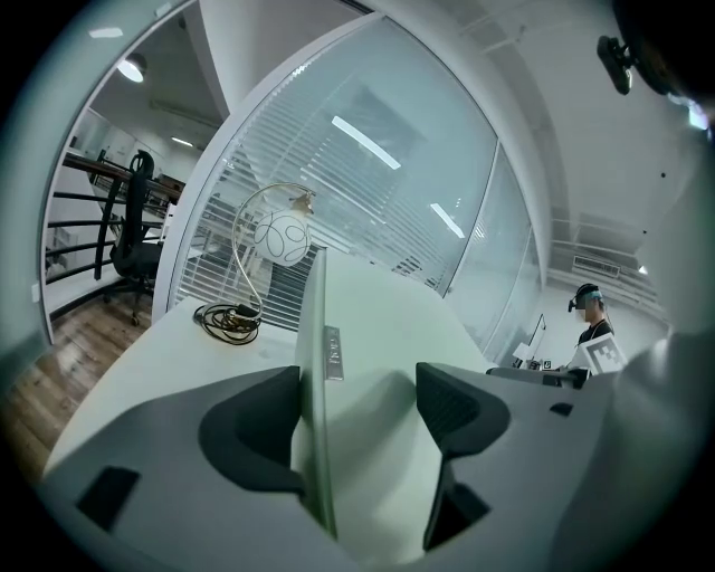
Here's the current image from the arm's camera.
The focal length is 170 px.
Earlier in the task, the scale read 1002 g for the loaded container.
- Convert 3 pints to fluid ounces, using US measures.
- 48 US fluid ounces
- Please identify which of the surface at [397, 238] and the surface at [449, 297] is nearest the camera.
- It looks like the surface at [397, 238] is nearer.
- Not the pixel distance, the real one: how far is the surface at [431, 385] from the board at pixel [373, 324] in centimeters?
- Approximately 5.1 centimeters.
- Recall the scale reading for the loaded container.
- 1002 g
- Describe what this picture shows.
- A fisheye view from a gripper shows its dark-tipped jaws around a pale upright panel in an office, with a lamp, glass partitions with blinds, an office chair and a person wearing a headset.
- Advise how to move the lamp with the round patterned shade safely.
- Unplug it, then lift by its stem
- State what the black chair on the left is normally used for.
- Sitting at a desk
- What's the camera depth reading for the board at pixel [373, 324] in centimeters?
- About 10.8 centimeters from the camera.
